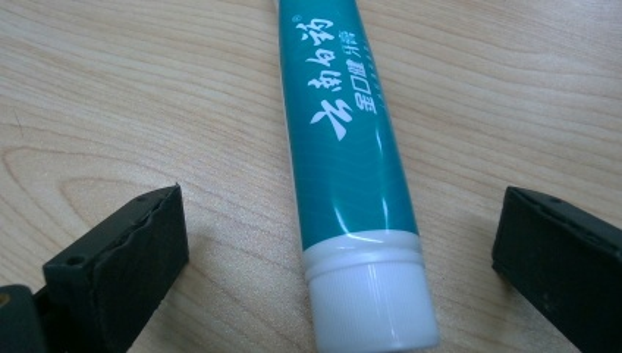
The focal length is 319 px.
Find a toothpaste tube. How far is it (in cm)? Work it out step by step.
Location: (345, 164)
Edge pixels: (295, 182), (403, 167)
Size in the image = sqrt((403 - 295)^2 + (182 - 167)^2) = 109 px
Physical size: about 2.9 cm
Distance from the camera = focal length * physical size / size in the image = 319 * 2.9 / 109 = 8.5 cm
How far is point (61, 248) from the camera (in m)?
0.101
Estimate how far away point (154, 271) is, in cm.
7.1
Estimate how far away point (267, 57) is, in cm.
13.5
